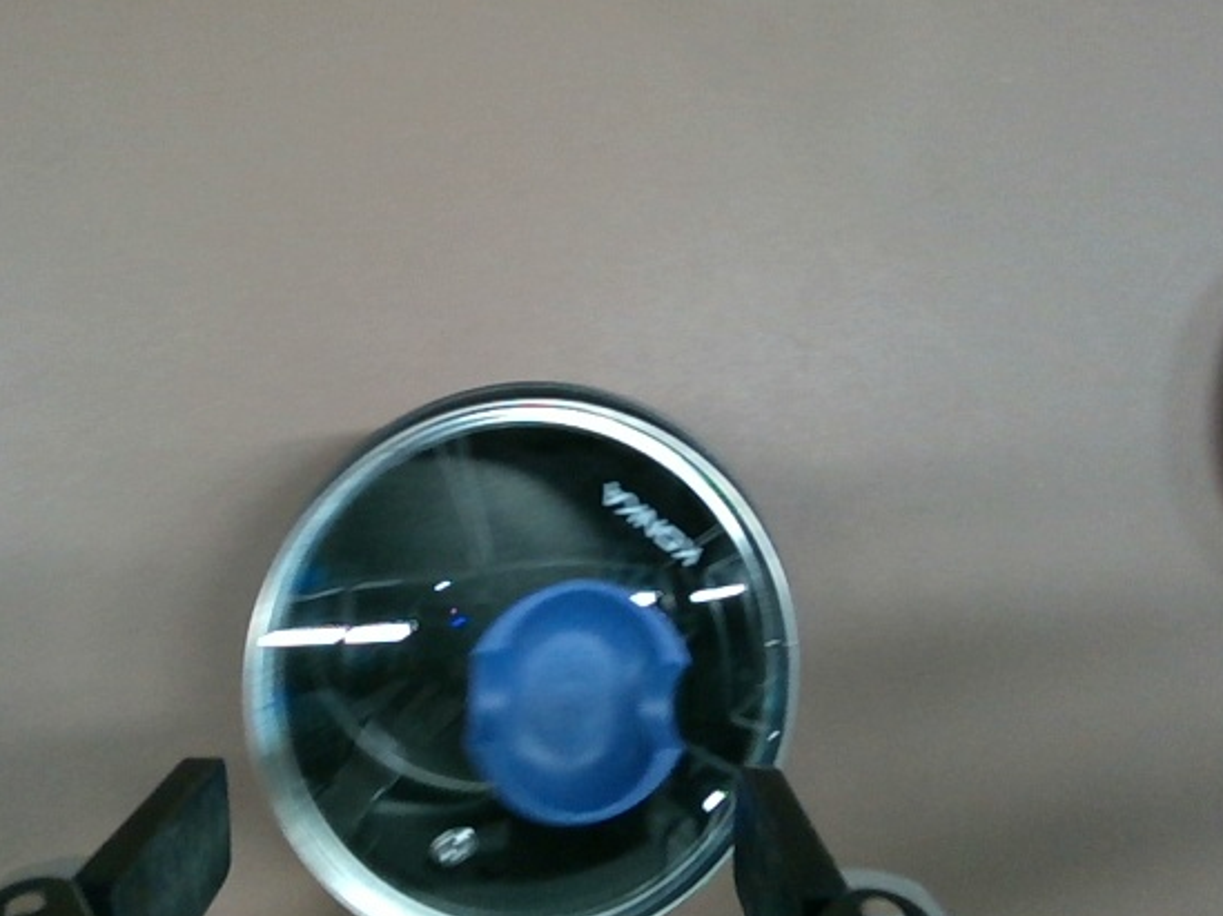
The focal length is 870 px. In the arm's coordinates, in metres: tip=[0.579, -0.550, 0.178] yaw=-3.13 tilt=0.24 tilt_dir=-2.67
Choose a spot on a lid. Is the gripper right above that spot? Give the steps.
Lid: pixel (517, 533)
Where the gripper would land: (435, 703)
Offset right in the picture ≈ 0.026 m
Offset up in the picture ≈ 0.050 m
Picture right, in the arm's axes = (cos(yaw), sin(yaw)) = (cos(-3.13), sin(-3.13)) = (-1.000, -0.012)
Picture up, in the arm's axes = (-sin(yaw), cos(yaw)) = (0.012, -1.000)
Move = offset right · picture right + offset up · picture up = 0.026 · (-1.000, -0.012) + 0.050 · (0.012, -1.000) = (-0.025, -0.050) m
New position = tip + move = (0.579, -0.550) + (-0.025, -0.050) = (0.554, -0.600) m
Length of the move = √((-0.025)² + (-0.050)²) = 0.056 m
Lined up (within 0.02 m)? 0.056 ≥ 0.02, so no
